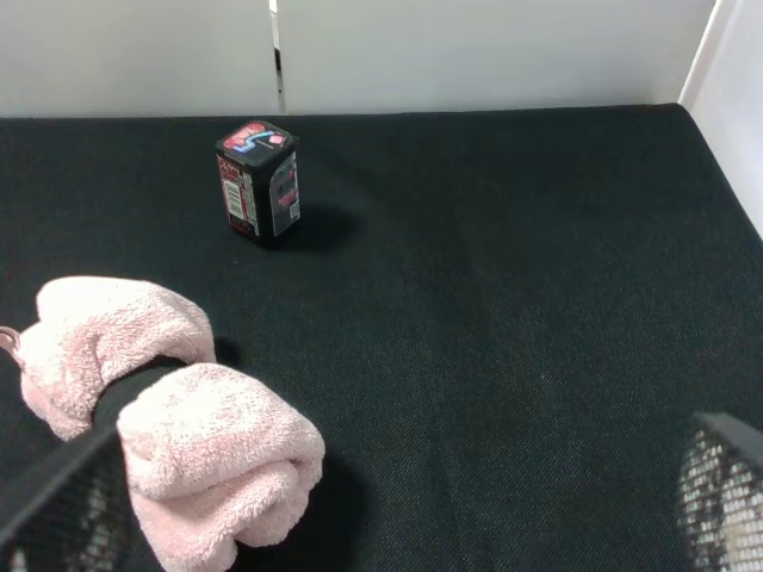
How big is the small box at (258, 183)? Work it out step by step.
Physical size ~ 8.7 cm
Opposite edges: (256, 120), (260, 243)
Size in the image = sqrt((260 - 256)**2 + (243 - 120)**2) = 123 px
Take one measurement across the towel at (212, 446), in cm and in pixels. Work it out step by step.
Physical size ~ 9.7 cm
Opposite edges: (174, 372), (264, 544)
Size in the image = sqrt((264 - 174)**2 + (544 - 372)**2) = 194 px
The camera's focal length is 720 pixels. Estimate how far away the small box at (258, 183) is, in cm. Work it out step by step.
Distance from the camera = focal length * physical size / size in the image = 720 * 8.7 / 123 = 50.9 cm
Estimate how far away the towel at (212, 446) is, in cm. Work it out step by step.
Distance from the camera = focal length * physical size / size in the image = 720 * 9.7 / 194 = 36.0 cm
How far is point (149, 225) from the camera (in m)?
0.55
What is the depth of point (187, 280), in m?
0.51
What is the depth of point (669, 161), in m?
0.62
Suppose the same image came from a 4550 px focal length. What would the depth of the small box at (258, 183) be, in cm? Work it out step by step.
Distance from the camera = focal length * physical size / size in the image = 4550 * 8.7 / 123 = 321.8 cm
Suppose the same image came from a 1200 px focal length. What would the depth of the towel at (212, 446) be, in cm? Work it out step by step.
Distance from the camera = focal length * physical size / size in the image = 1200 * 9.7 / 194 = 60.0 cm
